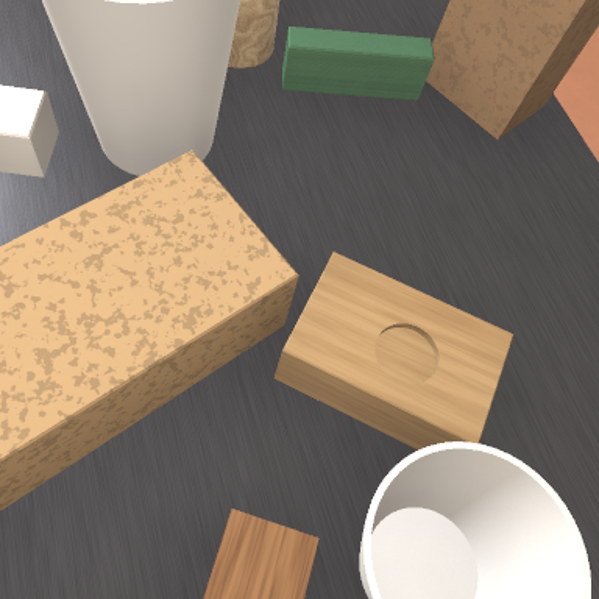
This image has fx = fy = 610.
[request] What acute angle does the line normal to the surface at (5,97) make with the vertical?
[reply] 0 deg
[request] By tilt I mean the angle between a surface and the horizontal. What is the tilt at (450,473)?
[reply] 78 deg
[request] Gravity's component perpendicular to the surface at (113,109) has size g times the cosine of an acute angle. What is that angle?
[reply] 83 deg
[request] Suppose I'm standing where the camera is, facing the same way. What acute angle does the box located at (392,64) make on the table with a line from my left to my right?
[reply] 1 deg
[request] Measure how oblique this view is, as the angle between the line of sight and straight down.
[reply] 28 deg
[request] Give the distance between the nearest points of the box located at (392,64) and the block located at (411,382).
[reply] 5 inches
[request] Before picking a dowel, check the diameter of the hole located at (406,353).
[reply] 1 inch
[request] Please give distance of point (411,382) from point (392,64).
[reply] 7 inches
